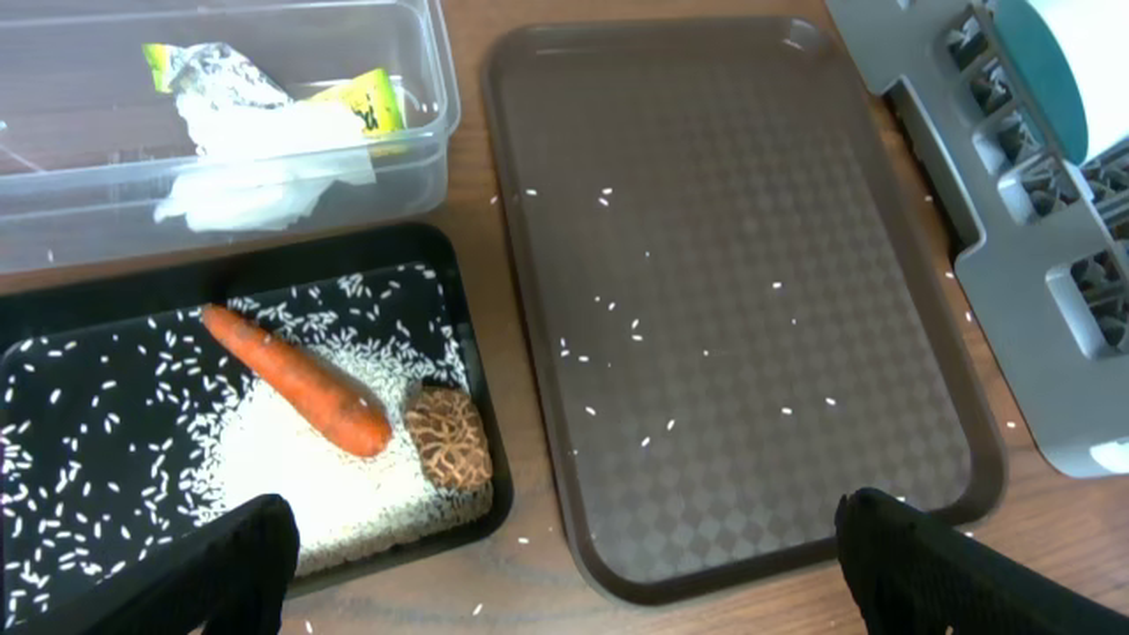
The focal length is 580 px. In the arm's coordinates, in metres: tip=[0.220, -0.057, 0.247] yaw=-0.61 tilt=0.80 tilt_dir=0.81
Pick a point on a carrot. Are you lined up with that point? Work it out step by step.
Carrot: pixel (350, 422)
Going straight down, the gripper lands at: (496, 517)
Error right in the image: about -0.081 m
Error up in the image: about 0.047 m
Image right, in the arm's axes = (cos(yaw), sin(yaw)) = (cos(-0.61), sin(-0.61)) = (0.820, -0.573)
Image up, in the arm's axes = (-sin(yaw), cos(yaw)) = (0.573, 0.820)
Move = error right * image right + error up * image up = -0.081 * (0.820, -0.573) + 0.047 * (0.573, 0.820) = (-0.039, 0.085) m
Target = tip + move = (0.220, -0.057) + (-0.039, 0.085) = (0.181, 0.028) m
Length of the move = sqrt((-0.039)^2 + 0.085^2) = 0.094 m
Lined up (within 0.02 m)? 0.094 >= 0.02, so no
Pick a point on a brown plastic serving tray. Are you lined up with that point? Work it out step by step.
Brown plastic serving tray: pixel (759, 387)
Going straight down, the gripper lands at: (496, 517)
Error right in the image: about 0.170 m
Error up in the image: about 0.083 m
Image right, in the arm's axes = (cos(yaw), sin(yaw)) = (cos(-0.61), sin(-0.61)) = (0.820, -0.573)
Image up, in the arm's axes = (-sin(yaw), cos(yaw)) = (0.573, 0.820)
Move = error right * image right + error up * image up = 0.170 * (0.820, -0.573) + 0.083 * (0.573, 0.820) = (0.187, -0.029) m
Target = tip + move = (0.220, -0.057) + (0.187, -0.029) = (0.407, -0.086) m
Length of the move = sqrt(0.187^2 + (-0.029)^2) = 0.189 m
Lined up (within 0.02 m)? 0.189 >= 0.02, so no
